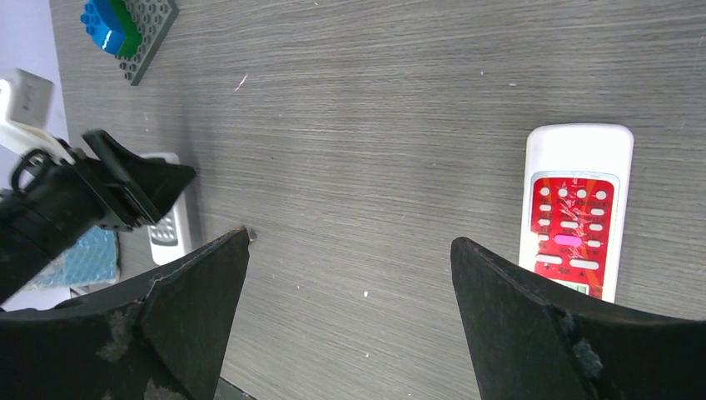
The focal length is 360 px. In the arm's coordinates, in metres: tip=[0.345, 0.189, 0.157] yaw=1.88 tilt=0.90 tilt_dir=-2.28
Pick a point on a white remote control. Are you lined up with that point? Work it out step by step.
White remote control: at (579, 153)
Where the gripper would land if it went straight down: (455, 200)
Gap right in the picture ~ 0.076 m
Gap up in the picture ~ 0.035 m
Picture right, in the arm's axes = (cos(yaw), sin(yaw)) = (cos(1.88), sin(1.88)) = (-0.304, 0.953)
Picture up, in the arm's axes = (-sin(yaw), cos(yaw)) = (-0.953, -0.304)
Move = gap right * picture right + gap up * picture up = 0.076 * (-0.304, 0.953) + 0.035 * (-0.953, -0.304) = (-0.056, 0.062) m
Goal = tip + move = (0.345, 0.189) + (-0.056, 0.062) = (0.289, 0.251) m
Length of the move = sqrt((-0.056)**2 + 0.062**2) = 0.084 m
Lined up (within 0.02 m)? 0.084 >= 0.02, so no
